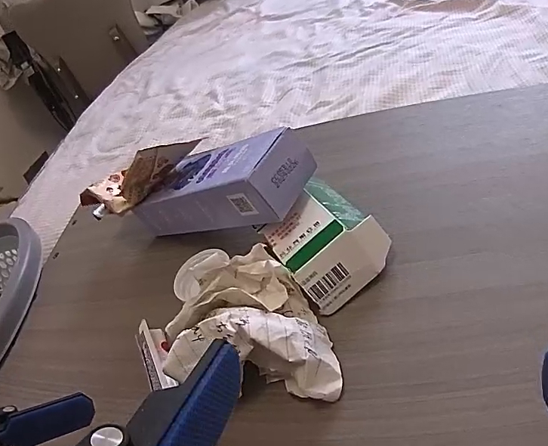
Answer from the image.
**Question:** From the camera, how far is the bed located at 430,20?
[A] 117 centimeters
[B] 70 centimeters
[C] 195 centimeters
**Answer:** B

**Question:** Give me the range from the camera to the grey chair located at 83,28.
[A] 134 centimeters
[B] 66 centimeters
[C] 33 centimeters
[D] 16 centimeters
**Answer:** A

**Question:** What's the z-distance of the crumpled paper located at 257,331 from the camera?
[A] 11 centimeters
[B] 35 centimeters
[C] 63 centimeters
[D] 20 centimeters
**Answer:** D

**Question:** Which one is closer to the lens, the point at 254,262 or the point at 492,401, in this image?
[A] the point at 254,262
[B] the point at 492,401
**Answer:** B

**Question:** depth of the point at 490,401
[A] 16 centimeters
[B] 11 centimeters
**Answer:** A

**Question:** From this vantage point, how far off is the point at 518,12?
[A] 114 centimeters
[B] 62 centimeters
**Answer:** B

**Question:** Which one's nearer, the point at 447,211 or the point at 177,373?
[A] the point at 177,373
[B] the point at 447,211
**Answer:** A

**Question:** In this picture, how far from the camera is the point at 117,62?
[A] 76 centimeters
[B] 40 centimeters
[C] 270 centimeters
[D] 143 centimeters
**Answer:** D

